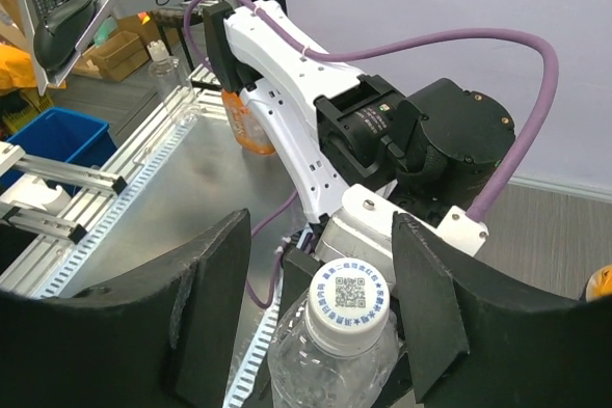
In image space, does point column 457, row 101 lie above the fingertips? yes
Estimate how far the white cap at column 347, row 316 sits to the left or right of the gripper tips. right: 0.4 inches
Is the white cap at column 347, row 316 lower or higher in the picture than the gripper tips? lower
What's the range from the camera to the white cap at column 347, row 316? approximately 5.4 inches
